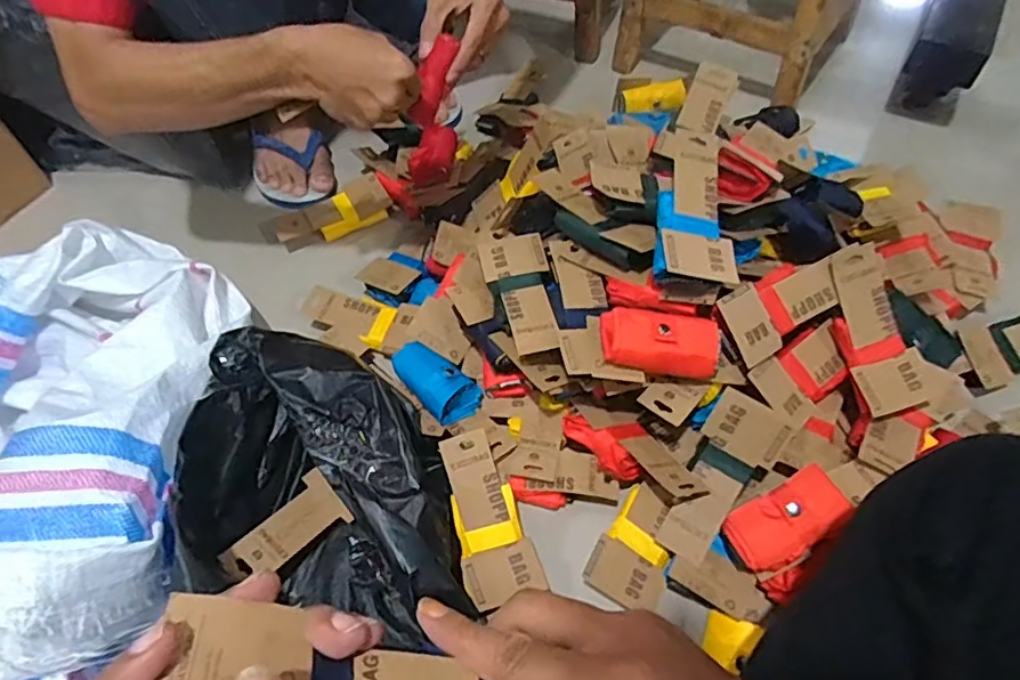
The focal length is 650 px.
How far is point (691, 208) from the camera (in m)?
0.597
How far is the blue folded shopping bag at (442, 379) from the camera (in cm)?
69.9
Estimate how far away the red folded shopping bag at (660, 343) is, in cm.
59.5
